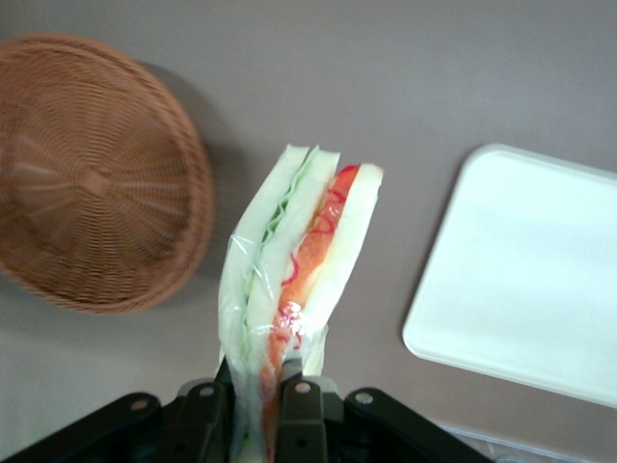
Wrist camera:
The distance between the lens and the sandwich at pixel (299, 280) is 0.134 m.
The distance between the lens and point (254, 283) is 0.132 m.
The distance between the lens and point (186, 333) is 0.497 m.
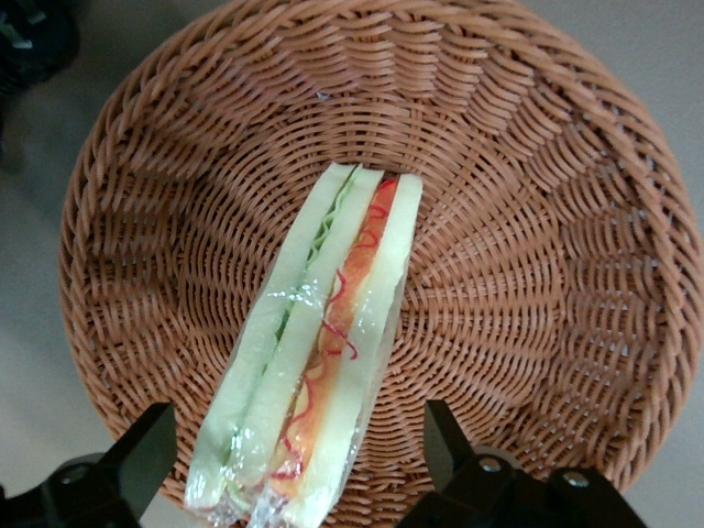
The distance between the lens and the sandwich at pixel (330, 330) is 0.160 m.
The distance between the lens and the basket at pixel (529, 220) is 0.209 m.
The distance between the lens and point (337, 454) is 0.143 m.
